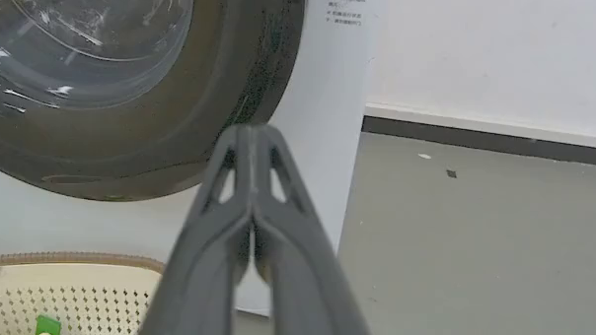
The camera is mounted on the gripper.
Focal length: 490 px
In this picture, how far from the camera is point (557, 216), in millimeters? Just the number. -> 909
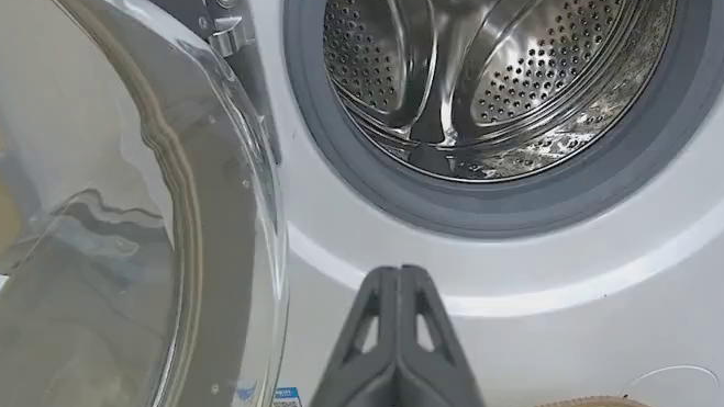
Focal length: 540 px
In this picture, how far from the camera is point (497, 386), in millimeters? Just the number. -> 552
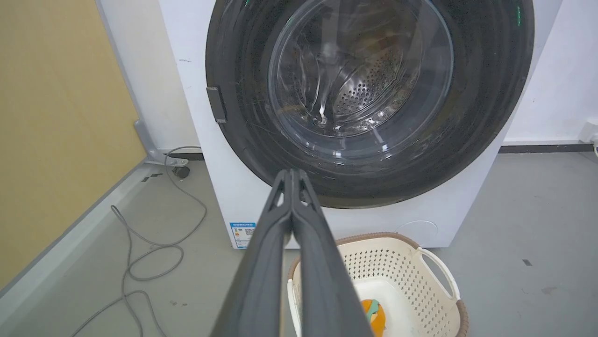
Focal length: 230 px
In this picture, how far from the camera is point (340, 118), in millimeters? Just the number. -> 468
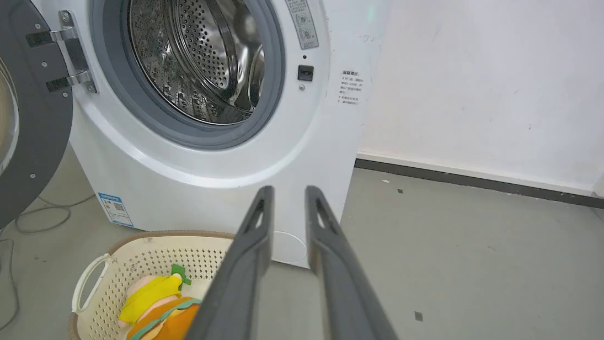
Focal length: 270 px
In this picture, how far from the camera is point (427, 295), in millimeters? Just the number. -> 644
